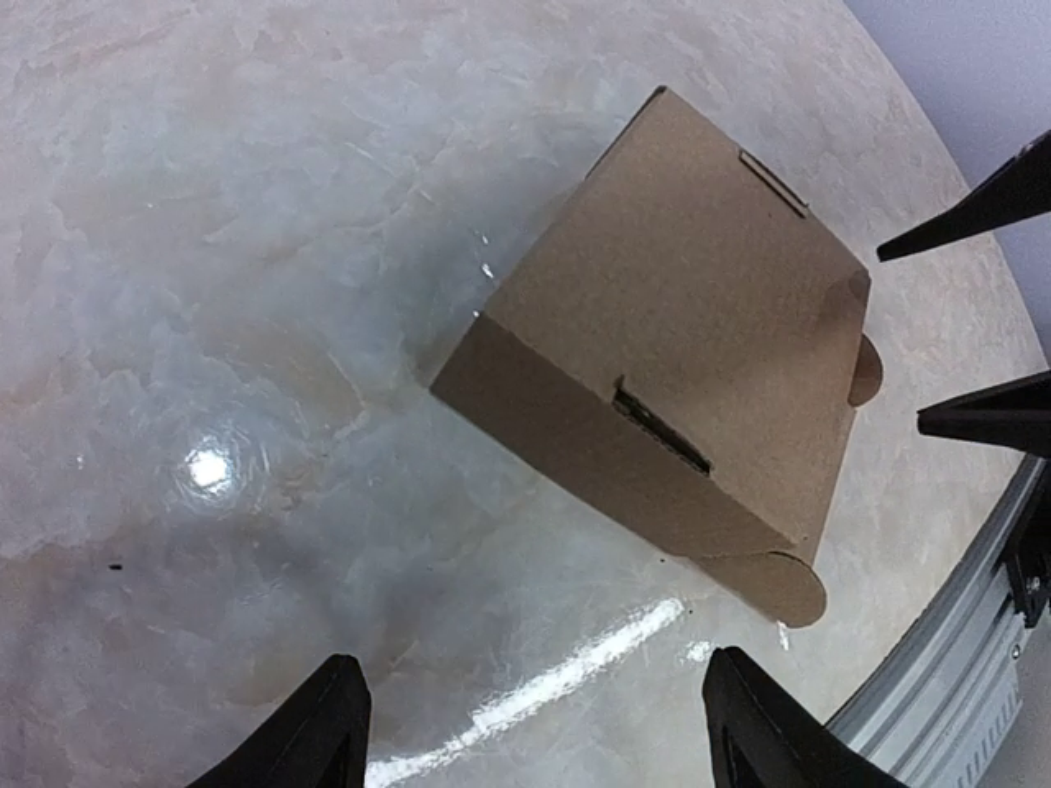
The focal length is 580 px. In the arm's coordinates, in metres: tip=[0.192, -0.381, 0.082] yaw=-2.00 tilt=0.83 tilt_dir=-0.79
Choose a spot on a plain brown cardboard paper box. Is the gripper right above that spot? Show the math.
Plain brown cardboard paper box: pixel (662, 360)
Where the gripper would land: (443, 640)
Offset right in the picture ≈ 0.038 m
Offset up in the picture ≈ 0.068 m
Picture right, in the arm's axes = (cos(yaw), sin(yaw)) = (cos(-2.00), sin(-2.00)) = (-0.416, -0.909)
Picture up, in the arm's axes = (-sin(yaw), cos(yaw)) = (0.909, -0.416)
Move = offset right × picture right + offset up × picture up = 0.038 × (-0.416, -0.909) + 0.068 × (0.909, -0.416) = (0.046, -0.063) m
Target = tip + move = (0.192, -0.381) + (0.046, -0.063) = (0.238, -0.444) m
Distance to move = √(0.046² + (-0.063)²) = 0.078 m
Lined up (within 0.02 m)? 0.078 ≥ 0.02, so no
